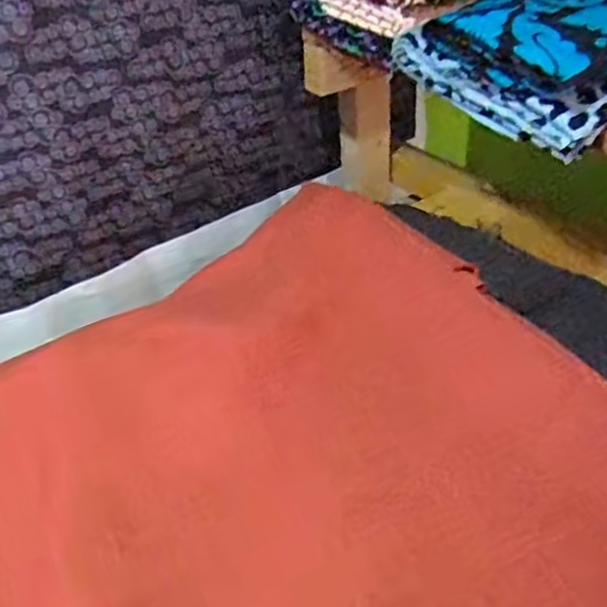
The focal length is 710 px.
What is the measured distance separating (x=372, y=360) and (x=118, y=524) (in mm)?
254

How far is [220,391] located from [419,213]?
1.325 ft

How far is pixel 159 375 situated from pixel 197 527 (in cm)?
15.6

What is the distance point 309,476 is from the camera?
554mm

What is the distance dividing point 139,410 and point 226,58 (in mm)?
461

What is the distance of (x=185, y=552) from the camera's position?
0.498 m

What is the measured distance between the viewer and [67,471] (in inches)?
21.53

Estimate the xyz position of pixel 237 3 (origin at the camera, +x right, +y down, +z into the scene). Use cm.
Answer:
(-7.7, -35.0, 81.5)

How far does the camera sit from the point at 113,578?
470 millimetres

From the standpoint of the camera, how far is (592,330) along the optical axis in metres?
0.756

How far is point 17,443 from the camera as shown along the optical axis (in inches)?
22.73

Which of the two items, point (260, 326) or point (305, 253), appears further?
point (305, 253)

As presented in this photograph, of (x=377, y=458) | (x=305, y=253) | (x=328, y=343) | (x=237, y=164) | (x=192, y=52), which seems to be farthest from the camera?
(x=237, y=164)

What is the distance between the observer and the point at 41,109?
28.72 inches

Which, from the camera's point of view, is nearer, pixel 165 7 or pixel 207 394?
pixel 207 394

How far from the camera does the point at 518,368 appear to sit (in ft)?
1.995

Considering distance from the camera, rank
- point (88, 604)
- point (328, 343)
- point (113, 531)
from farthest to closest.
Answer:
point (328, 343)
point (113, 531)
point (88, 604)

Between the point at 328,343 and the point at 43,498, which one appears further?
the point at 328,343

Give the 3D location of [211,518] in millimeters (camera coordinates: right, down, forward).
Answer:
(-67, 155, 519)

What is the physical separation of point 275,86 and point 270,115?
39 millimetres

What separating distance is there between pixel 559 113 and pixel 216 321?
34.8 cm

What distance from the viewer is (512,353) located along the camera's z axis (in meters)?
0.619

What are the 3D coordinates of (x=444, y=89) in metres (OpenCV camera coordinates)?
(0.123, -0.187, 0.619)
